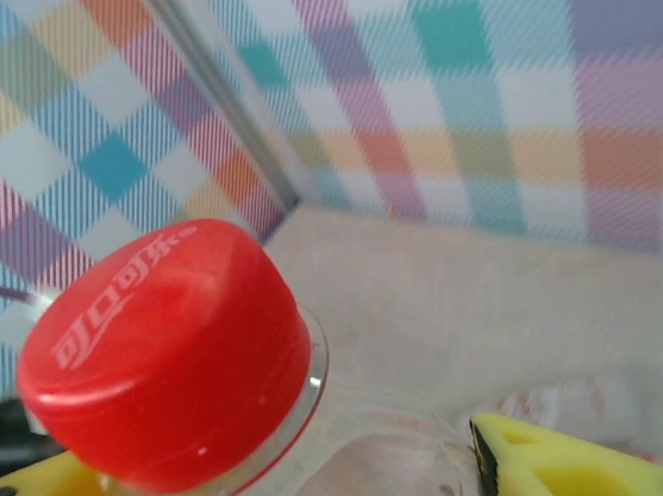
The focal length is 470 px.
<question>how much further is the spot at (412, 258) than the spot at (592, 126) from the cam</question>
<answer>Roughly 220 mm.</answer>
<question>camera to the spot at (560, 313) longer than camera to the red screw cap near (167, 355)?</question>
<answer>yep</answer>
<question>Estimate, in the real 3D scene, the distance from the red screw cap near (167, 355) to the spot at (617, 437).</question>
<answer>It comes to 485 mm.</answer>
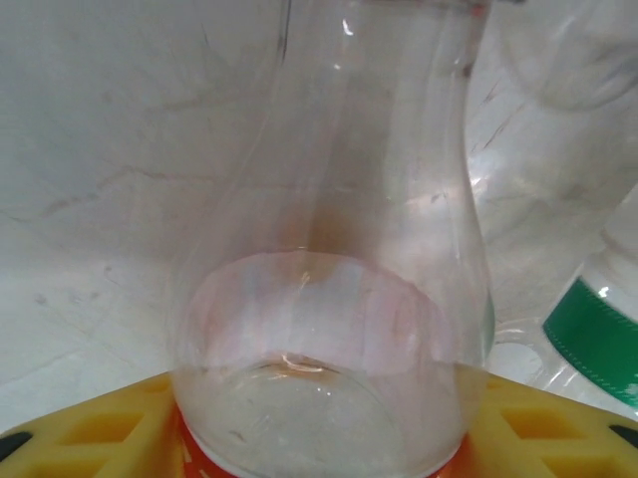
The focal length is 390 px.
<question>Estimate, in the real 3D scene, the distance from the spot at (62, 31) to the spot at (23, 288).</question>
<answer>It comes to 75 mm.</answer>
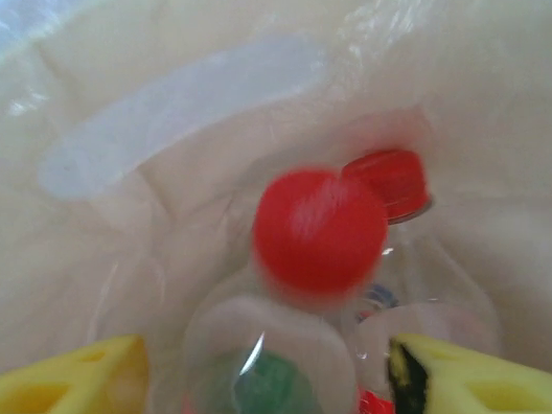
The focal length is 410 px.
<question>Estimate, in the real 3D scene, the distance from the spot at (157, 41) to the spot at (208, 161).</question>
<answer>It comes to 47 mm.</answer>
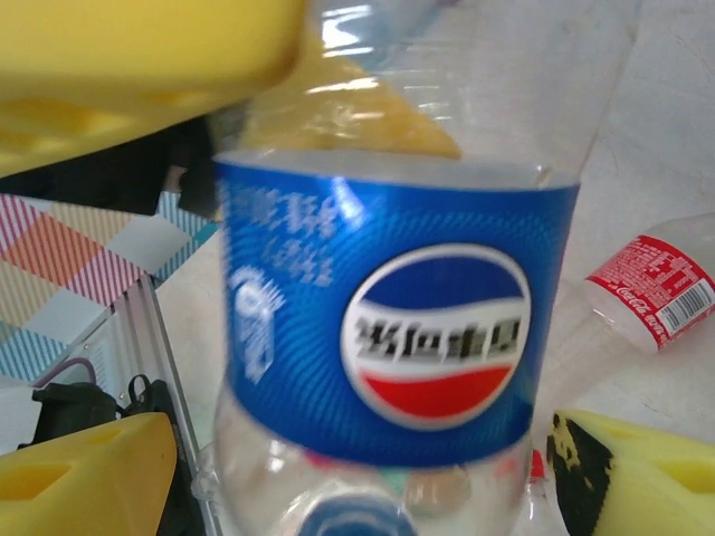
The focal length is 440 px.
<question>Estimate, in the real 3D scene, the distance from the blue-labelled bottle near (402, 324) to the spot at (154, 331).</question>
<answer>It comes to 600 mm.</answer>
